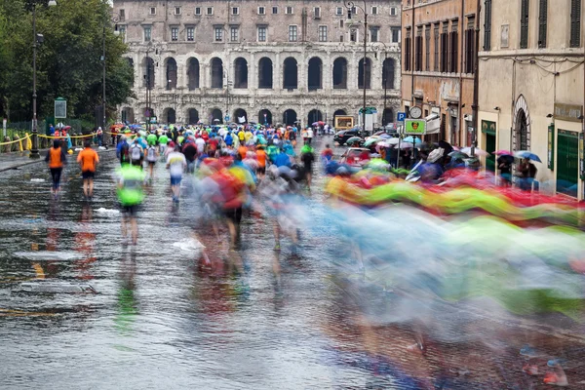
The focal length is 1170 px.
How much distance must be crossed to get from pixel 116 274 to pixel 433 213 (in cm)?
510

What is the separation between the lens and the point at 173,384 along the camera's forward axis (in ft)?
37.7

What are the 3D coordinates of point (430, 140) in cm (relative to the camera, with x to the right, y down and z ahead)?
(631, -247, 5344)

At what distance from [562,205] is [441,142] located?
24.7 meters

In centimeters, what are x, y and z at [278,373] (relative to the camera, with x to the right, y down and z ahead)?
(-14, 183, 1196)

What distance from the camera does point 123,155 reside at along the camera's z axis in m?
36.1

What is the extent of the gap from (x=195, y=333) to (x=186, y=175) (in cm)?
2709

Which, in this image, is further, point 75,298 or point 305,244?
point 305,244

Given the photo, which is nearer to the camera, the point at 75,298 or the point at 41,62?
the point at 75,298

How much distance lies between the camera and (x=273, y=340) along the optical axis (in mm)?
13562

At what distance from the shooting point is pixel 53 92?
76.5m

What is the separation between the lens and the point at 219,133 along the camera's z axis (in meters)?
60.6

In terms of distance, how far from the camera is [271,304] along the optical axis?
16.0 meters

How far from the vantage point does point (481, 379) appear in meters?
11.8

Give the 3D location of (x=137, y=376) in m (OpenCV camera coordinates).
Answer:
(-1.56, 1.83, 11.77)

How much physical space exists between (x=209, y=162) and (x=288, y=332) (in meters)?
9.54

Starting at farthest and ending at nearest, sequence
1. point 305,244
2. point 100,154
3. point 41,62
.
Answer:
point 41,62, point 100,154, point 305,244

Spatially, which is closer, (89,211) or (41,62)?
(89,211)

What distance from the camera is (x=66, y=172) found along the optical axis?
4434 centimetres

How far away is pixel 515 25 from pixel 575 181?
7.65 meters

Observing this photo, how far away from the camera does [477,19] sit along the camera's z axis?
41.3 m

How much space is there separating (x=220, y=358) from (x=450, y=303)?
448 centimetres

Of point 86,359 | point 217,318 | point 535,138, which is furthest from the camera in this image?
point 535,138
